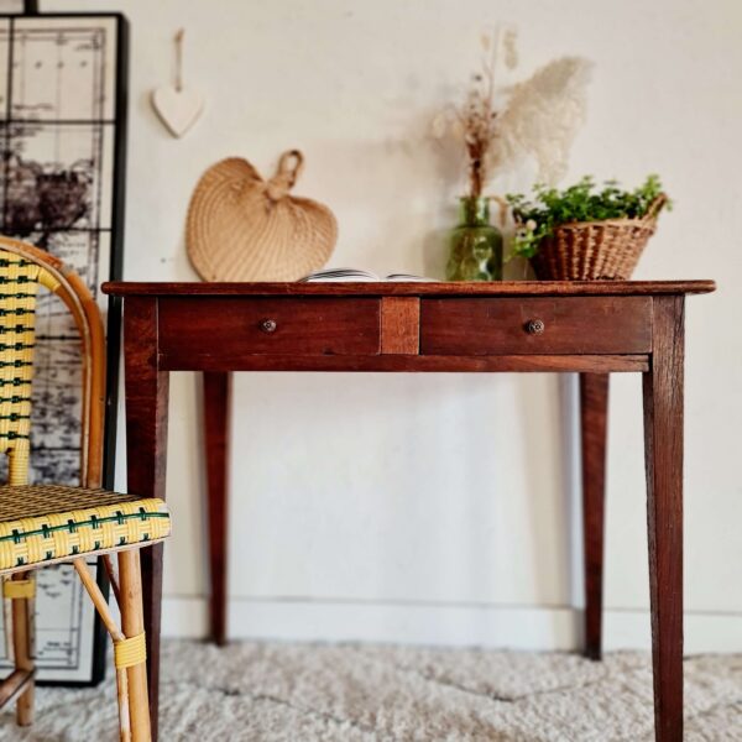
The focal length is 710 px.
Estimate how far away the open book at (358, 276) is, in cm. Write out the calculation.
Opposite edges: (299, 279), (434, 279)
Actual size ~ 23.9 cm
Size in pixels = 434 - 299 = 135 px
Distance from the camera = focal length * actual size / size in pixels = 710 * 23.9 / 135 = 125.7 cm
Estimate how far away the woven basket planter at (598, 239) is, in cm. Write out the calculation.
Opposite edges: (531, 264), (657, 227)
Actual size ~ 25.8 cm
Size in pixels = sqrt((657 - 531)**2 + (264 - 227)**2) = 131 px
Distance from the camera = focal length * actual size / size in pixels = 710 * 25.8 / 131 = 139.8 cm
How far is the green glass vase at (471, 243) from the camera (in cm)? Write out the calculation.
Opposite edges: (477, 197), (474, 281)
Actual size ~ 18.4 cm
Size in pixels = sqrt((477 - 474)**2 + (281 - 197)**2) = 84 px
Distance from the camera = focal length * actual size / size in pixels = 710 * 18.4 / 84 = 155.5 cm
